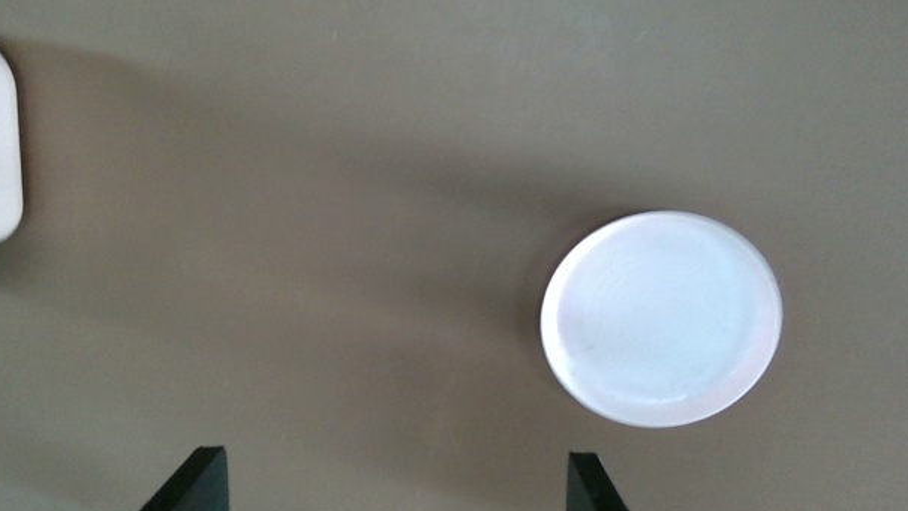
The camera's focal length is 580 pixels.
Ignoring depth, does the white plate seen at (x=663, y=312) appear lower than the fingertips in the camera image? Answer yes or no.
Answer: No.
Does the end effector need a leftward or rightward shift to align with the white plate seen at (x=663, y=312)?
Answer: Right, as far as I can tell.
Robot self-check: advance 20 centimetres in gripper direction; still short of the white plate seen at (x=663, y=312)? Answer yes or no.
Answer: Yes.
